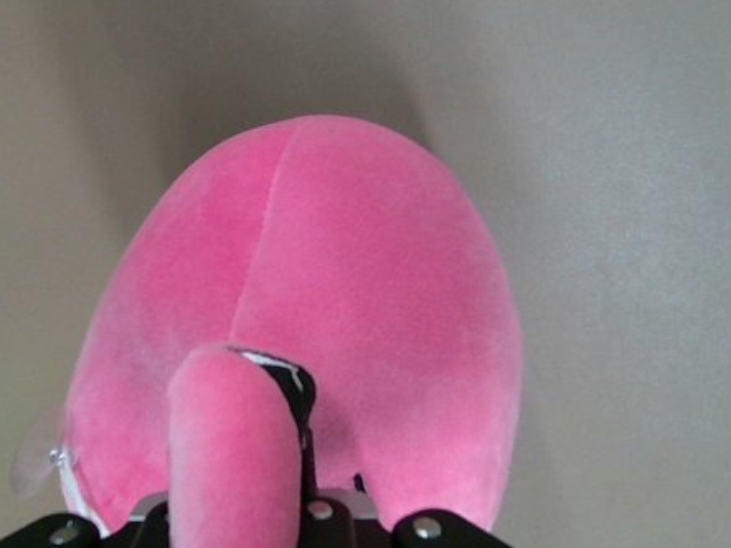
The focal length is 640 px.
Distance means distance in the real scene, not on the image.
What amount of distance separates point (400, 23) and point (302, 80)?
0.067 metres

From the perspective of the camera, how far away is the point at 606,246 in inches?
14.38

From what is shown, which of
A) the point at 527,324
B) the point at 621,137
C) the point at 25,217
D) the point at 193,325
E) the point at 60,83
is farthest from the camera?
the point at 25,217

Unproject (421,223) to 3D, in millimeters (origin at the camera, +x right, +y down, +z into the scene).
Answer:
(17, -16, 201)

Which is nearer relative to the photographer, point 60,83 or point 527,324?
point 527,324

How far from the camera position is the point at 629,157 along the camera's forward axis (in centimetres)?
35.3

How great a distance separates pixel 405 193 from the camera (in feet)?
0.681

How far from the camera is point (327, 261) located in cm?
17.6

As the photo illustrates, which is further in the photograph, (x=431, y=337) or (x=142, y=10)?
(x=142, y=10)

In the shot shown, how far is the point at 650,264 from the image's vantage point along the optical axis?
0.362 m

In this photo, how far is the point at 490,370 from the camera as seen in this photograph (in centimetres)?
19.4

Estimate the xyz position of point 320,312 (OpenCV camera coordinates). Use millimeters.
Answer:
(-12, 10, 167)

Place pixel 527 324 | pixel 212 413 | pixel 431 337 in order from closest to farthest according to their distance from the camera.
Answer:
pixel 212 413 < pixel 431 337 < pixel 527 324

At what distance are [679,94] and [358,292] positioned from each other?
25.5 centimetres

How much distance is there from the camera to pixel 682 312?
364mm

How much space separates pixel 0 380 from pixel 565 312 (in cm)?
41.7

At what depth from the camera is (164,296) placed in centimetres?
16.8

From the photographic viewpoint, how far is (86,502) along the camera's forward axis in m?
0.164

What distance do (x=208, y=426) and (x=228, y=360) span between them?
0.71 inches

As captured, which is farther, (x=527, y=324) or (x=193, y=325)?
(x=527, y=324)

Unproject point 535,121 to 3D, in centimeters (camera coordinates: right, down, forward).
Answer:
(9.4, -8.5, 35.9)

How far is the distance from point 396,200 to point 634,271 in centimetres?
21.4

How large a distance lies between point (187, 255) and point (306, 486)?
7.4 centimetres
